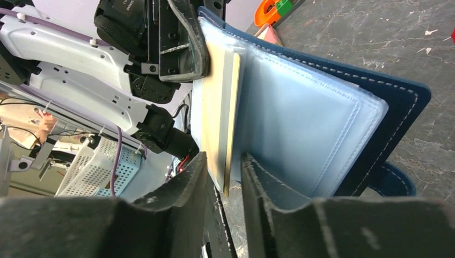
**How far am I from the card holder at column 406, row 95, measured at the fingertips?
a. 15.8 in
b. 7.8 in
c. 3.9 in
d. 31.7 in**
c

